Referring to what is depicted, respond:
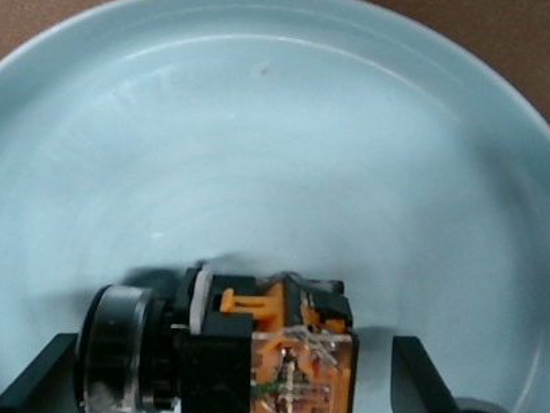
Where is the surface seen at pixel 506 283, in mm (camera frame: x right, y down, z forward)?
(62, 20, 142)

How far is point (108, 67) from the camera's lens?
12.8 cm

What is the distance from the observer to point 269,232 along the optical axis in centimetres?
14.4

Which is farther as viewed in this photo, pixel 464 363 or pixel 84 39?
pixel 464 363

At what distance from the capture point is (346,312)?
13.0 centimetres

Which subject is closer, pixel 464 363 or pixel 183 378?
pixel 183 378

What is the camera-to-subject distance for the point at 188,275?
14.4 cm

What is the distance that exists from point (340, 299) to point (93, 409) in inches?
2.59

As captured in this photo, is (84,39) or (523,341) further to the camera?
(523,341)

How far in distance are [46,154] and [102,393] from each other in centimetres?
6.3

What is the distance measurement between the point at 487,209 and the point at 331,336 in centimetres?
5.2

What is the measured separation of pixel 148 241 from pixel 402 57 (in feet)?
0.274

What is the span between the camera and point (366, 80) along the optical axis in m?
0.126

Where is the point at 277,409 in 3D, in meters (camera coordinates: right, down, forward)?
(0.001, 0.049, 0.129)

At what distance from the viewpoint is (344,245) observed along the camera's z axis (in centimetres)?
14.4

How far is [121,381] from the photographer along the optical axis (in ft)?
0.415

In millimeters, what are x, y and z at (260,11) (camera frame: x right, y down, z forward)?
(-3, -45, 117)

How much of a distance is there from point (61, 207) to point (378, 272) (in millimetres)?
89

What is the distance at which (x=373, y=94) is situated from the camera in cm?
12.7

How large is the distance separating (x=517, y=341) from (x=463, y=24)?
0.285ft

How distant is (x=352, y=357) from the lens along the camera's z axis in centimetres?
12.6
